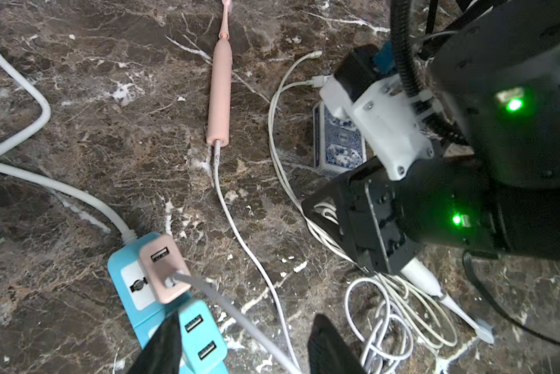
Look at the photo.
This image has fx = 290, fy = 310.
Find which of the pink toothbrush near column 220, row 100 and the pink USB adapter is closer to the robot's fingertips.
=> pink USB adapter
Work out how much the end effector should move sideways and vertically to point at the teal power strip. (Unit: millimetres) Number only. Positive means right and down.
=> (-17, 107)
